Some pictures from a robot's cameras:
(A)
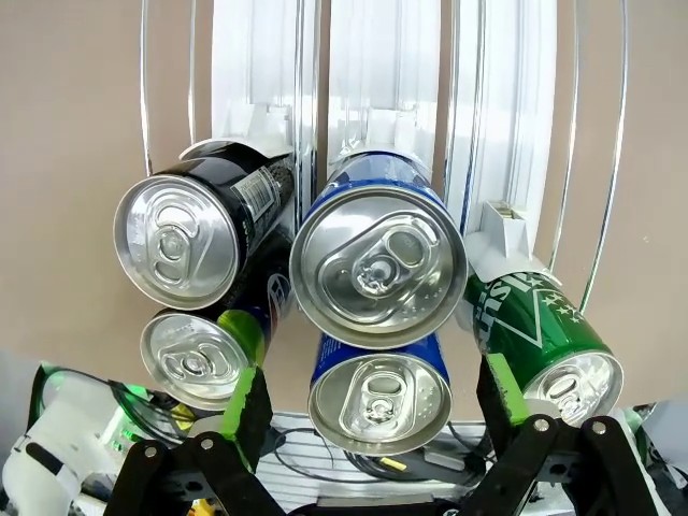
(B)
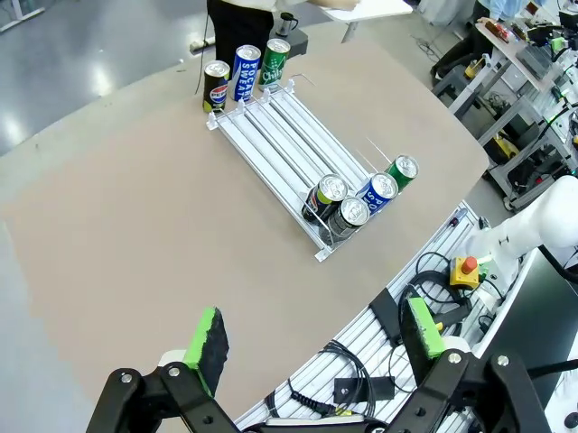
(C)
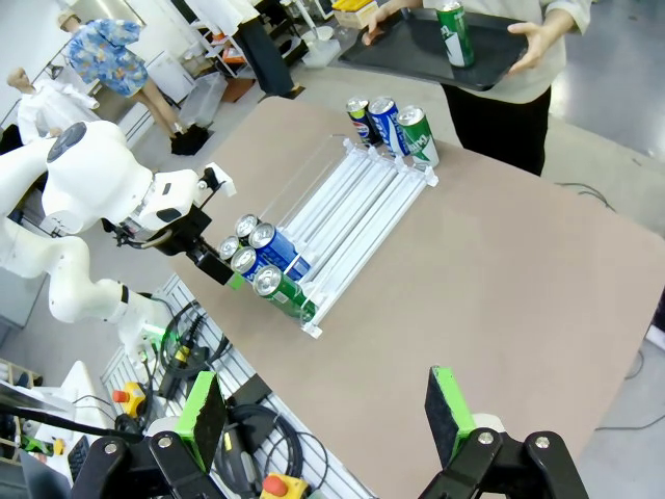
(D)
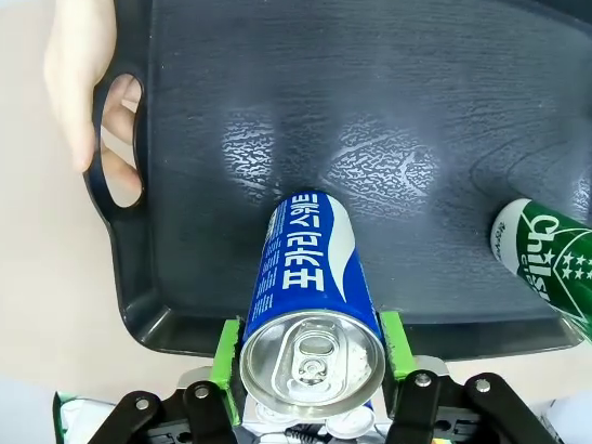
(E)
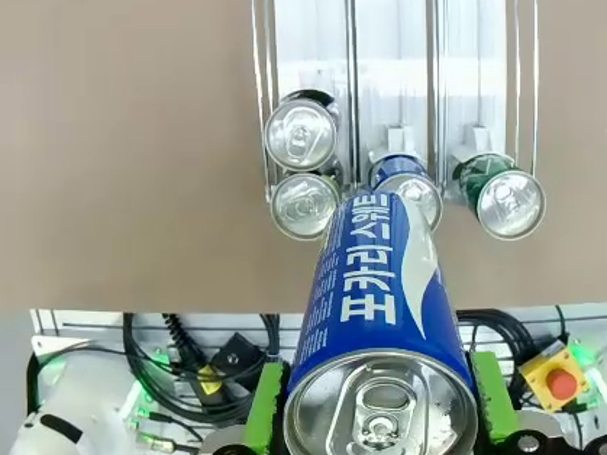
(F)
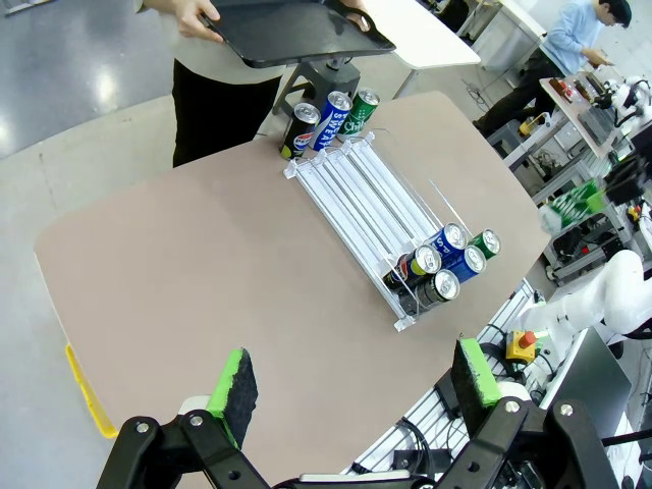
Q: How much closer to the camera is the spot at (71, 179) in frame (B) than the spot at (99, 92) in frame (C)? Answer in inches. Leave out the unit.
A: 107.6
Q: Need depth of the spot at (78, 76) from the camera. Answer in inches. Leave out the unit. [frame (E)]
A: 19.6
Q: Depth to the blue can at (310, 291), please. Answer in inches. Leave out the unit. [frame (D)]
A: 5.1
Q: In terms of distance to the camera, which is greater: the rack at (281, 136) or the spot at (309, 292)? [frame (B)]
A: rack at (281, 136)
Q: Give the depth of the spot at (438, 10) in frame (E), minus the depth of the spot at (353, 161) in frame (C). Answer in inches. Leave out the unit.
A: -14.7
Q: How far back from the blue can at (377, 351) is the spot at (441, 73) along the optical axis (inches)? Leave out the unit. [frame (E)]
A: 13.6
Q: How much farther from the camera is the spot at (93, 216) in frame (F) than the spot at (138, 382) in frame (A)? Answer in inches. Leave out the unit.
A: 8.1
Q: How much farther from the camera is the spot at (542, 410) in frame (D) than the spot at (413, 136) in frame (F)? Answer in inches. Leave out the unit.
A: 34.0
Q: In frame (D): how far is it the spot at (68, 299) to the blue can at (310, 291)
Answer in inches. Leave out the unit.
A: 18.9
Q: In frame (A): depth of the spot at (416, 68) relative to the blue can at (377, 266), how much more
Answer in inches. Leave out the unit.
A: 3.8
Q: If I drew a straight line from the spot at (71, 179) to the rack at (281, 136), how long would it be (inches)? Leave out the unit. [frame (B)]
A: 18.0
